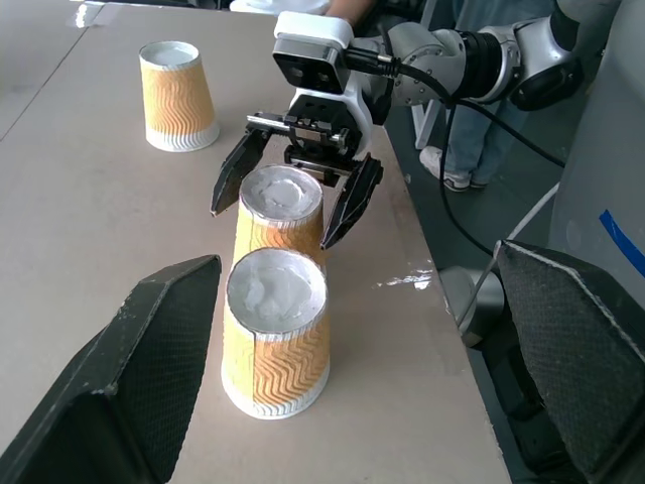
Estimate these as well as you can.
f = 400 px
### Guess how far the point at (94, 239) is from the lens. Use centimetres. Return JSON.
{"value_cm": 31.1}

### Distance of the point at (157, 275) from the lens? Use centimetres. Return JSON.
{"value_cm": 8.1}

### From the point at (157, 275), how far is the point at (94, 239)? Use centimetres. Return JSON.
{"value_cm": 27.3}

